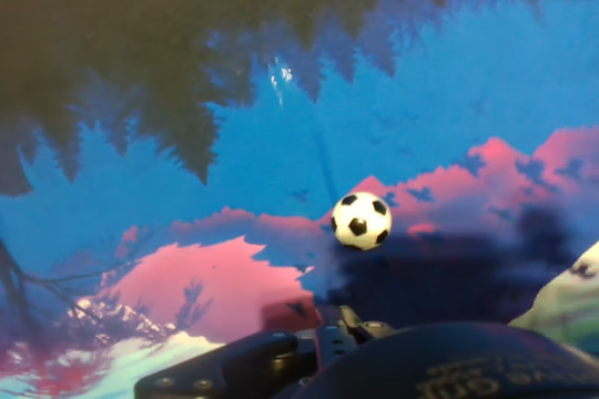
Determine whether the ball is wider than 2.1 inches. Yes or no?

No

